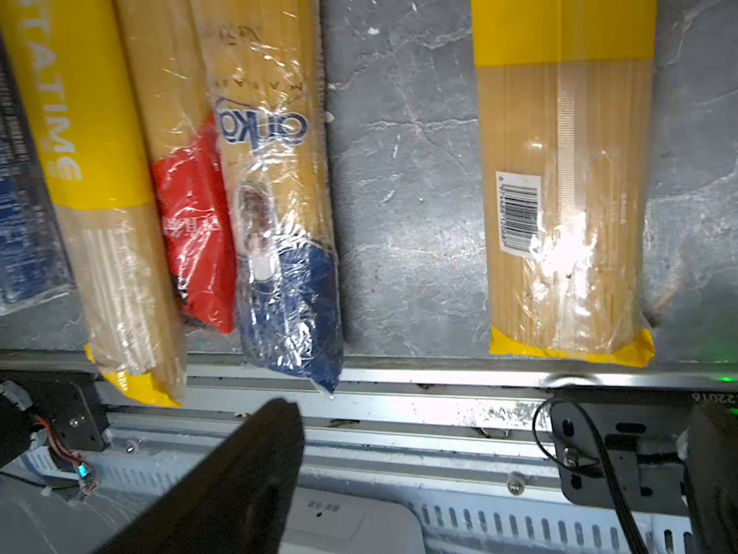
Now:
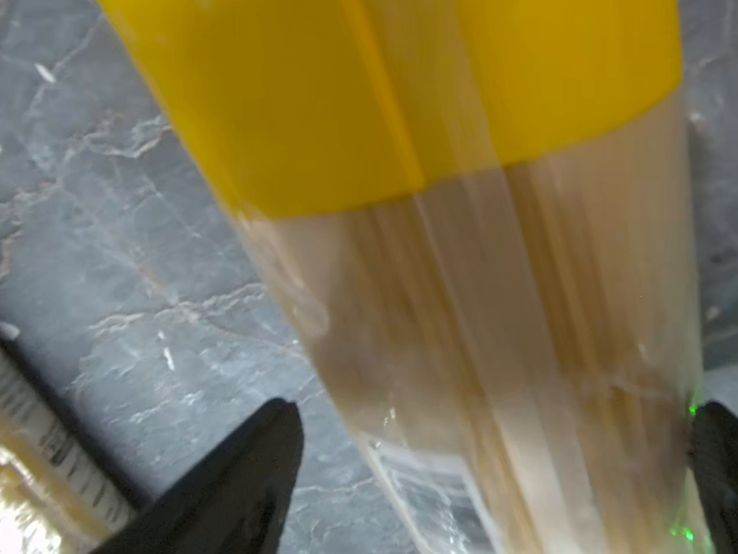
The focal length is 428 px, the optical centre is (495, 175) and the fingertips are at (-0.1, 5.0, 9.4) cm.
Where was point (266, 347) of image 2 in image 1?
[444, 155]
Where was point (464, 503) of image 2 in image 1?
[532, 204]
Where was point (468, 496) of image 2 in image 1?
[536, 199]
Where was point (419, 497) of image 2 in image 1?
[512, 206]
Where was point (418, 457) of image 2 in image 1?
[521, 178]
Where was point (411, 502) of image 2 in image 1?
[506, 212]
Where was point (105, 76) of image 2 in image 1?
[436, 13]
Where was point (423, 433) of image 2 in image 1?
[527, 165]
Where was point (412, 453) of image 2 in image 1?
[519, 176]
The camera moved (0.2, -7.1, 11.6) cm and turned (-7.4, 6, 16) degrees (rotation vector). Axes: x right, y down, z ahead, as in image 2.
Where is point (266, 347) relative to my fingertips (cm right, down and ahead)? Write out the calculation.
In image 1: (444, 155)
Lens distortion: small
Without the rotation = (444, 155) rotated by (7.4, -6, -16) degrees = (386, 121)
Disparity in y = 121 - 347 = -226 px
Pixels from centre = 121 - 175 = -54 px
Depth = (focal length · move down - pixels from centre · move ahead) / disparity = (428 · (-7.1) - (-54) · 11.6) / (-226) = (-3038.8 - (-626.4)) / (-226) = -2412.4 / (-226) = 10.7 cm
Right of the camera ≈ -5.7 cm
Down from the camera ≈ 4.0 cm
From the fingertips = (right, down, depth) - fingertips = (-5.7, 4.0, 10.7) - (-0.1, 5.0, 9.4) = (-5.6, -1.0, 1.3) cm
Between the fingers? no
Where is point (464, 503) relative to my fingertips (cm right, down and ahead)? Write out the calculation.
In image 1: (532, 204)
Lens distortion: small
Without the rotation = (532, 204) rotated by (7.4, -6, -16) degrees = (486, 144)
Disparity in y = 144 - 503 = -359 px
Pixels from centre = 144 - 175 = -31 px
Depth = (focal length · move down - pixels from centre · move ahead) / disparity = (428 · (-7.1) - (-31) · 11.6) / (-359) = (-3038.8 - (-359.6)) / (-359) = -2679.2 / (-359) = 7.5 cm
Right of the camera ≈ -0.5 cm
Down from the camera ≈ 5.4 cm
From the fingertips = (right, down, depth) - fingertips = (-0.5, 5.4, 7.5) - (-0.1, 5.0, 9.4) = (-0.4, 0.4, -1.9) cm
Between the fingers? yes
